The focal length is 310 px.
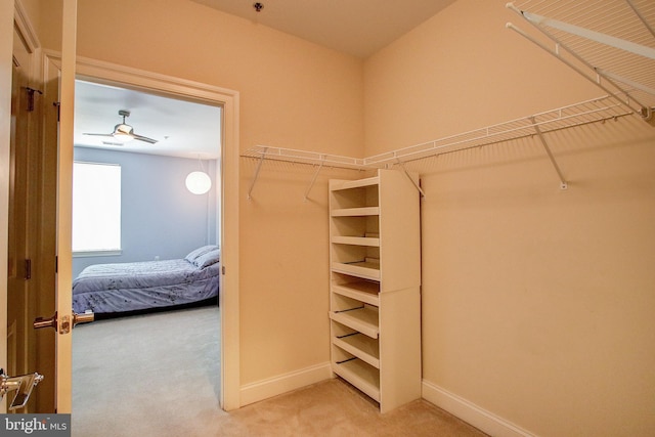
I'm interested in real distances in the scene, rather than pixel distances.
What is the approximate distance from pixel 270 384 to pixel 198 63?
224 cm

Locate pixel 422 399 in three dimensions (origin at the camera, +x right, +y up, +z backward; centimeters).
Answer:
(66, -127, -217)

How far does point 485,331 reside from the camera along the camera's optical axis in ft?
6.07

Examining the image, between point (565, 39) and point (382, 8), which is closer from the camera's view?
point (565, 39)

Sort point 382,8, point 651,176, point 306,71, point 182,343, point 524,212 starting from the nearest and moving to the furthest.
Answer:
point 651,176 → point 524,212 → point 382,8 → point 306,71 → point 182,343

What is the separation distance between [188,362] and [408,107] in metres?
2.94

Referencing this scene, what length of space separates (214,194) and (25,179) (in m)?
5.28

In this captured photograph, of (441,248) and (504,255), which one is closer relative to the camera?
(504,255)

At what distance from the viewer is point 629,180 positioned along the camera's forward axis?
1330mm

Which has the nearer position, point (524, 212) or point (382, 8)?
point (524, 212)

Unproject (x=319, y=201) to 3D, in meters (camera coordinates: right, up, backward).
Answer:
(-0.06, 0.14, -2.48)

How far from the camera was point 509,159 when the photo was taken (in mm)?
1736

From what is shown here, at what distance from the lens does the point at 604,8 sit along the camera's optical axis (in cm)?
121

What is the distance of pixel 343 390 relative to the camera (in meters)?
2.30

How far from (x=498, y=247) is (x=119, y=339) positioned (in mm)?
3942

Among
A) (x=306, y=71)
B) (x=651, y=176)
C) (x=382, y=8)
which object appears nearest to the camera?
(x=651, y=176)

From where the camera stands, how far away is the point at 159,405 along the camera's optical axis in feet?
7.12

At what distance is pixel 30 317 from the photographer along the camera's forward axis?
152cm

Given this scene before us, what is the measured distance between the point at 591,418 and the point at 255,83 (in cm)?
269

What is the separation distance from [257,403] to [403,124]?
2275 millimetres

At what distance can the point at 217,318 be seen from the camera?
423cm

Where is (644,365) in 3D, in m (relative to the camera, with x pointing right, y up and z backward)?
(1.33, -0.62, -1.30)

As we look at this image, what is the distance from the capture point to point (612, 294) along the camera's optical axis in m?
1.38
